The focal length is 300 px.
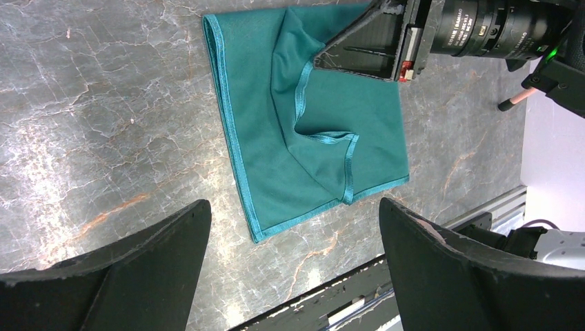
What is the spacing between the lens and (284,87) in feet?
1.007

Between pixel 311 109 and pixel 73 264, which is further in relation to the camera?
pixel 311 109

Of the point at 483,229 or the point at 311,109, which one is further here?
the point at 483,229

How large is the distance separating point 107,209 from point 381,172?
0.329 meters

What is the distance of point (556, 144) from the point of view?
0.683 metres

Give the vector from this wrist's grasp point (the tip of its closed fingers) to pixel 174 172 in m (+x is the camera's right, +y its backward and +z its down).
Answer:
(-0.108, -0.118, -0.014)

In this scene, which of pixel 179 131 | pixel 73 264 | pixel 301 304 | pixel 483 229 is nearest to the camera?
pixel 73 264

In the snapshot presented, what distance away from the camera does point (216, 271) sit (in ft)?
0.996

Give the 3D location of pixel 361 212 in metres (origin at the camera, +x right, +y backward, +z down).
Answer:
(0.089, -0.414, 0.064)

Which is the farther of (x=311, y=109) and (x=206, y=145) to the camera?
(x=311, y=109)

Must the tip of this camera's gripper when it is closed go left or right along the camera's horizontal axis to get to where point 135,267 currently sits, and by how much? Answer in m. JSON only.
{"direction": "left", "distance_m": 0.041}

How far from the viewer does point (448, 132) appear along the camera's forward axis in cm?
51.3

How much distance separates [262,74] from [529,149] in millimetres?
741

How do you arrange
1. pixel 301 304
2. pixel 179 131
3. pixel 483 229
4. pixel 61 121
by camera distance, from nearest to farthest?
pixel 61 121, pixel 179 131, pixel 301 304, pixel 483 229

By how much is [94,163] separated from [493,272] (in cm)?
26.4

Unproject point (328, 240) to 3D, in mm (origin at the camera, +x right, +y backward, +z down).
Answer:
(41, -386, 96)

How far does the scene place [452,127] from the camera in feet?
1.695

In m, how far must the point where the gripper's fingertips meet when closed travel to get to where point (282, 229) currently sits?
0.198

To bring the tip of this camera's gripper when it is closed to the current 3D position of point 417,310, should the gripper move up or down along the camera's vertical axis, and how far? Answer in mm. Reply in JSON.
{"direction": "down", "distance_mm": 31}

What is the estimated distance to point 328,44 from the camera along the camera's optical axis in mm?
284

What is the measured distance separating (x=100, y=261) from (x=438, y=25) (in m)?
0.278

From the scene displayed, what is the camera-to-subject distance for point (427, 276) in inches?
3.66

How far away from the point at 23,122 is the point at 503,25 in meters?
0.372

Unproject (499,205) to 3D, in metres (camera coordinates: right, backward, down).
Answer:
(0.459, -0.673, 0.088)

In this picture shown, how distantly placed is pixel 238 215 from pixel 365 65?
0.645 feet

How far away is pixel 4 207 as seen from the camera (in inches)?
8.13

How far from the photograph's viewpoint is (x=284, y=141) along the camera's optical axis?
0.323m
